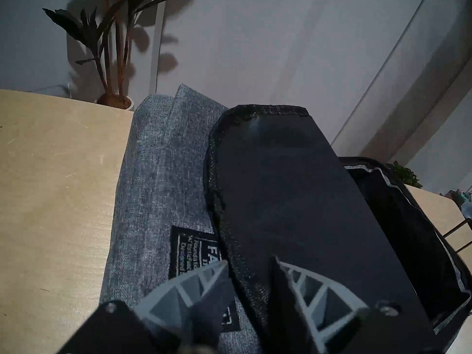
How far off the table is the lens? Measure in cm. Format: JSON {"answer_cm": 27}
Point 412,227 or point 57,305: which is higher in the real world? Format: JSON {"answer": "point 412,227"}
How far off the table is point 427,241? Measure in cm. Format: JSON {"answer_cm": 11}
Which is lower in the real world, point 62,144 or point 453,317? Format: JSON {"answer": "point 62,144"}
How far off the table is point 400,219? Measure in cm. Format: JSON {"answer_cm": 10}
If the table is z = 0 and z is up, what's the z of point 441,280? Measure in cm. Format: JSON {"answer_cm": 11}
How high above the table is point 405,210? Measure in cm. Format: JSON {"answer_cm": 11}
